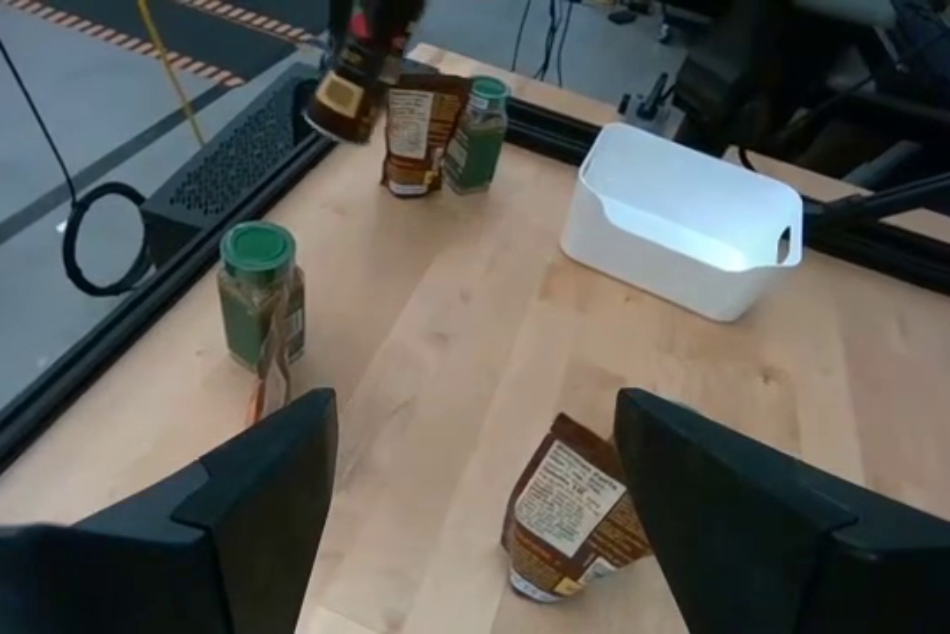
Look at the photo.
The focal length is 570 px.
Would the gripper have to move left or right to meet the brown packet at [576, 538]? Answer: The brown packet at [576, 538]? right.
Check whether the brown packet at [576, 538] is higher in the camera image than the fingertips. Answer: No.
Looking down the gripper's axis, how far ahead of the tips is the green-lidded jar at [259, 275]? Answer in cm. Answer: Roughly 22.8 centimeters.
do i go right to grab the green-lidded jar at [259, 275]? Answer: no
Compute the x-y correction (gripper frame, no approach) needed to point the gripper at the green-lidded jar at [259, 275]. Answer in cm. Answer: You'd move 10.6 centimeters left and 3.3 centimeters down.
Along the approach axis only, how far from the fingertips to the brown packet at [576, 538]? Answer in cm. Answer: Something like 14.5 centimeters.
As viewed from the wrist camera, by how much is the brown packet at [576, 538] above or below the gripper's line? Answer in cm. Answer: Nudge it 15.2 centimeters down.
